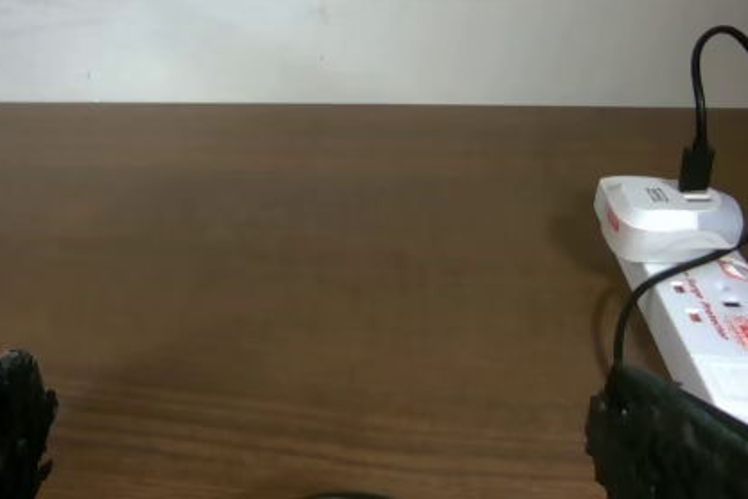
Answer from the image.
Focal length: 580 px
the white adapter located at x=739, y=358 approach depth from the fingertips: 0.143 m.
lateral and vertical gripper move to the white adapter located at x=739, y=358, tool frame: Right: 0.196 m and down: 0.122 m.
